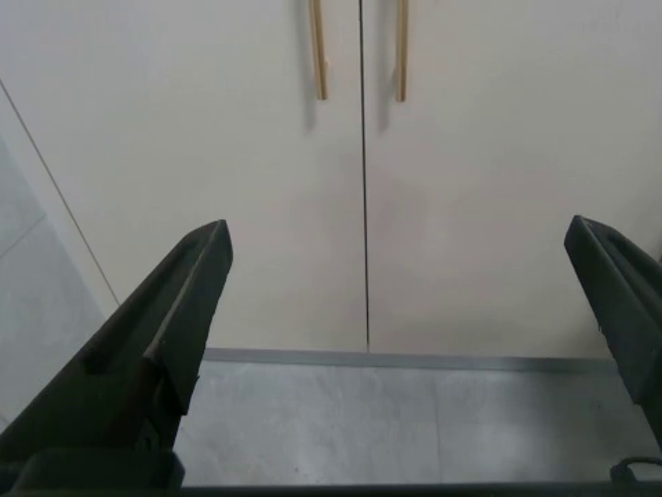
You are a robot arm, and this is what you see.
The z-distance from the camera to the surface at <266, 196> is 597 mm.
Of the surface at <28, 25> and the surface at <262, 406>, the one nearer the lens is the surface at <28, 25>.
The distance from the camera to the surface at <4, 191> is 584 mm.
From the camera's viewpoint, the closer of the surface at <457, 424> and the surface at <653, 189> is the surface at <653, 189>.
